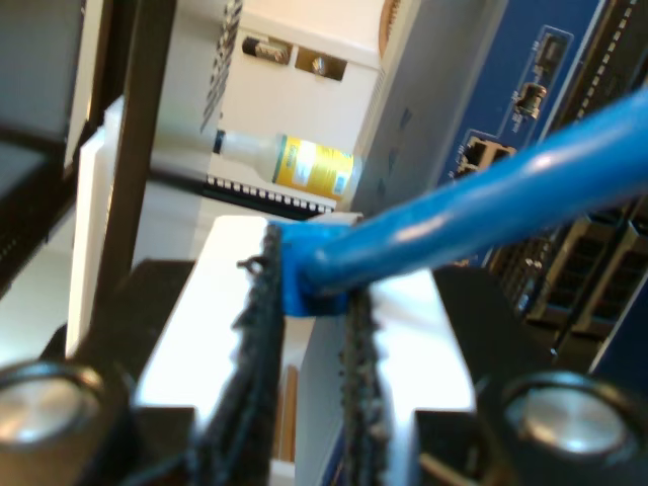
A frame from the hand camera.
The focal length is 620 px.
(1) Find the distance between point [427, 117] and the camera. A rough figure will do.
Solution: That's 39 cm.
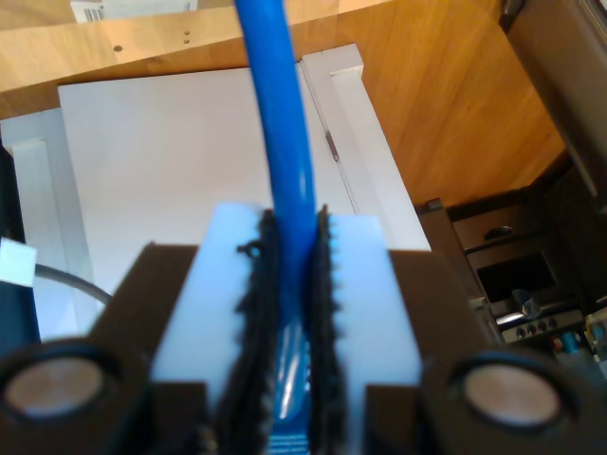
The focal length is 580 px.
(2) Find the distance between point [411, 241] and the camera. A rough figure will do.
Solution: That's 187 cm.
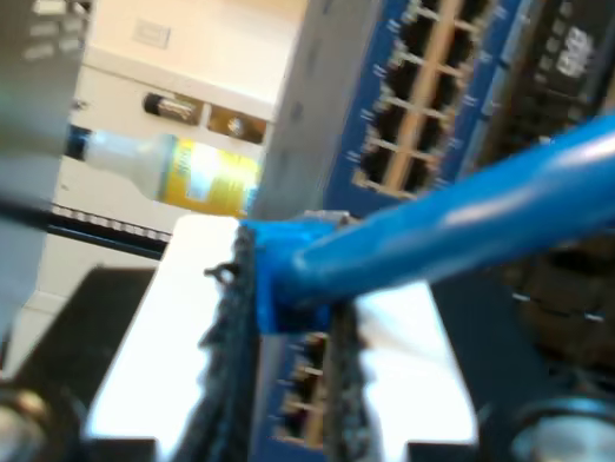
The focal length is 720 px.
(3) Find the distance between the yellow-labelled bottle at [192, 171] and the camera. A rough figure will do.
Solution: That's 71 cm.
